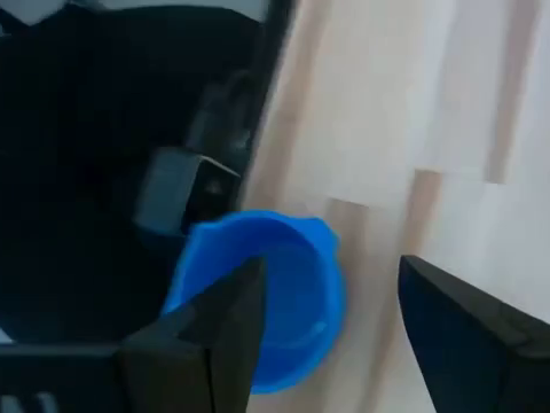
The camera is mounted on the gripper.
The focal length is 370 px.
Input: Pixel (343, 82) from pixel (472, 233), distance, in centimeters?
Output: 11.4 centimetres
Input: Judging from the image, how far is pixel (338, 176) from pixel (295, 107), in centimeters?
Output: 5.4 centimetres
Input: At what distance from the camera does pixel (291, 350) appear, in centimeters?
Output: 19.3 centimetres
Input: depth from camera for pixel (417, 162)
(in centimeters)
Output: 19.6 centimetres
